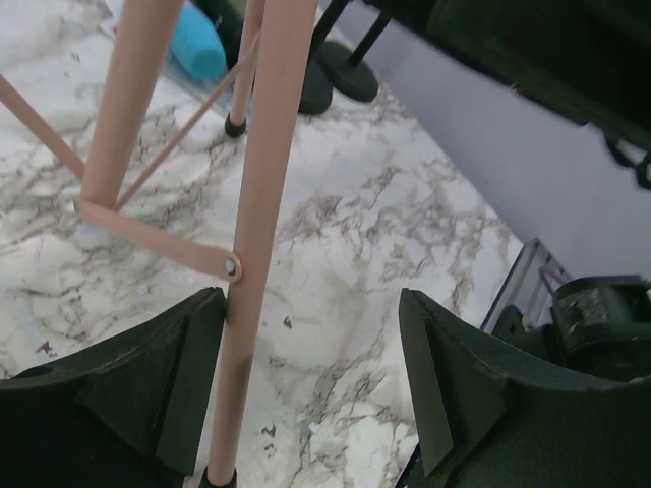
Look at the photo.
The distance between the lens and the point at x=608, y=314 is 12.7 inches.
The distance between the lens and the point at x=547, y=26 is 4.2 inches.
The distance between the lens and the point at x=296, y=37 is 4.1 inches.
